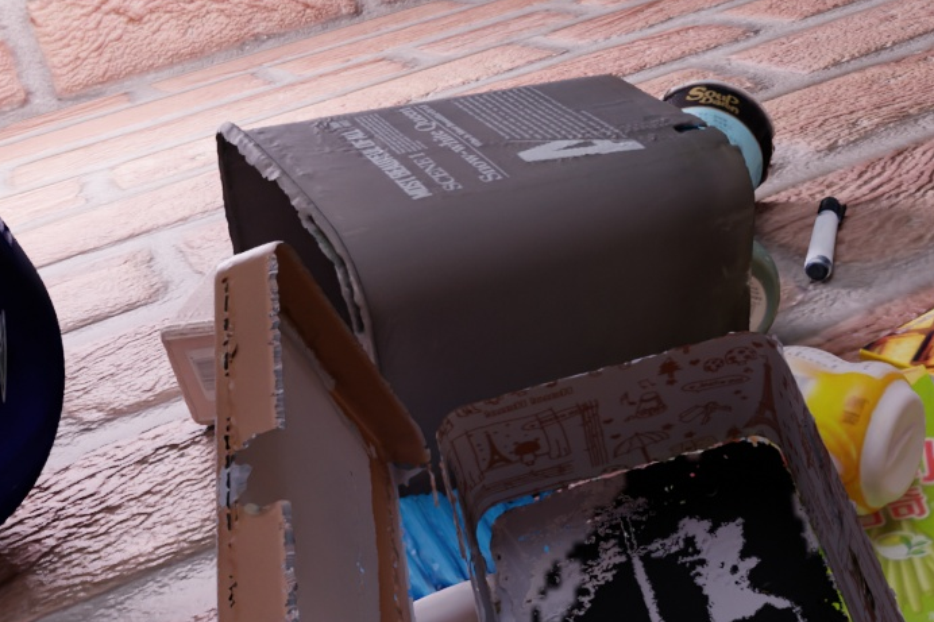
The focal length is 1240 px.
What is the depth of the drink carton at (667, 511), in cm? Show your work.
Opposite edges: (594, 540), (791, 491)
Actual size ≈ 9.0 cm
Apparent size = √((791 - 594)² + (540 - 491)²) = 203 px
Depth = focal length × actual size / apparent size = 1240 × 9.0 / 203 = 55.0 cm
